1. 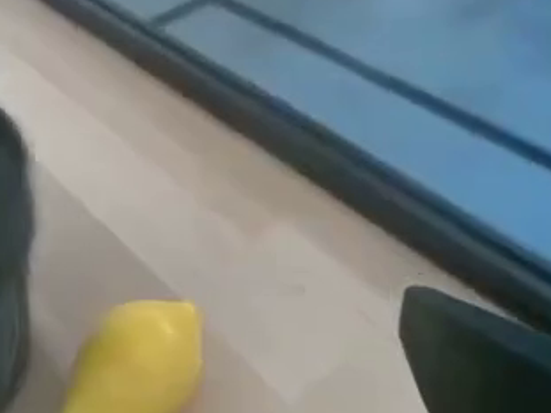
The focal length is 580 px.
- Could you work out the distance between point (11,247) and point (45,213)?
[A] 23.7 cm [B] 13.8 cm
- [B]
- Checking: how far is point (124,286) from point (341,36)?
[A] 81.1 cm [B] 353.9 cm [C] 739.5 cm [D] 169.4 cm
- [D]
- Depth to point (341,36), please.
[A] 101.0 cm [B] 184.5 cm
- [B]
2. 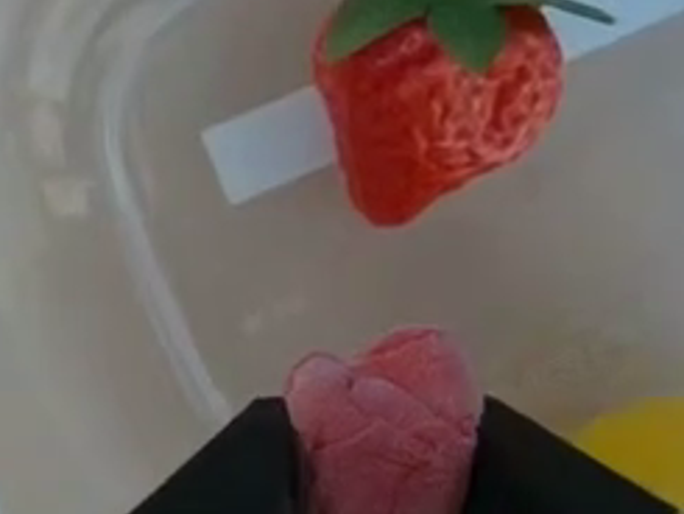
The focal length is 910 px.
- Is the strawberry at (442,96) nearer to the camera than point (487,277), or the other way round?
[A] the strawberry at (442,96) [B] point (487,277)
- [A]
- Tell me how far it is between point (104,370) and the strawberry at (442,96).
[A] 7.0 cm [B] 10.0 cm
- [A]
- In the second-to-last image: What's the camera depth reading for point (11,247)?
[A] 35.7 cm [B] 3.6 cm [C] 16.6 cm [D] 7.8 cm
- [C]
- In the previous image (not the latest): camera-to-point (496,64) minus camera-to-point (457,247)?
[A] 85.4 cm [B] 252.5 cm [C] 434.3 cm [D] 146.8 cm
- [D]
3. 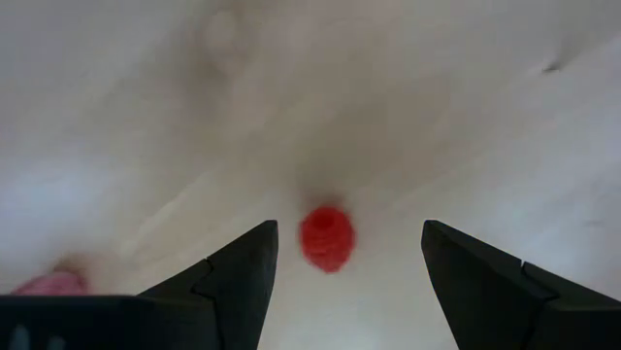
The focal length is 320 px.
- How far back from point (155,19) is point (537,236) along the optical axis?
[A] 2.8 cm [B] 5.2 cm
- [A]
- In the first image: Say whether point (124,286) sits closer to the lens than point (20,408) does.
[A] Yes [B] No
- [B]
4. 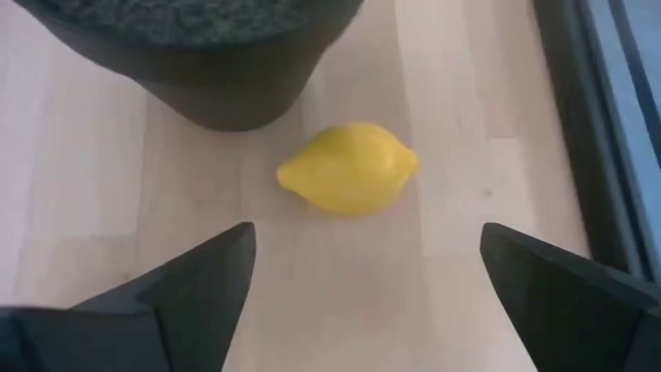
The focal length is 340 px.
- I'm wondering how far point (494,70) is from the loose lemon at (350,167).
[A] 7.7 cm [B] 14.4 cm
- [B]
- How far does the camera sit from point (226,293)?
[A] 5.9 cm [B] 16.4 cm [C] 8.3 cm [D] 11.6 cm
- [C]
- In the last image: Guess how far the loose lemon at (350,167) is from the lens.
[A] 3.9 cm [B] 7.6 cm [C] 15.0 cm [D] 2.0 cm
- [C]
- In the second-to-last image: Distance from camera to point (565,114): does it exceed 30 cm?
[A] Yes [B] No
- [B]
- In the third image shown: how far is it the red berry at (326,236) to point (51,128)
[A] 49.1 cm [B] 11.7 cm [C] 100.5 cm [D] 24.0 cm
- [B]
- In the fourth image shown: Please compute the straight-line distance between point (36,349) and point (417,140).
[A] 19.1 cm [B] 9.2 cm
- [A]
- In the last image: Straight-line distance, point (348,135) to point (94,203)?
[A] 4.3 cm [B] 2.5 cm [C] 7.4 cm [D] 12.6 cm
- [D]
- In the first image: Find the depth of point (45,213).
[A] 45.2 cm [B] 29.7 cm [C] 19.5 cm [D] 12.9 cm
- [B]
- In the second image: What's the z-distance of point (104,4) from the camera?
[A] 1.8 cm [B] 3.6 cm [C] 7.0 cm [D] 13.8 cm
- [D]
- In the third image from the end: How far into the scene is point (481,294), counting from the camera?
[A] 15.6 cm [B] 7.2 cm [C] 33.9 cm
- [A]
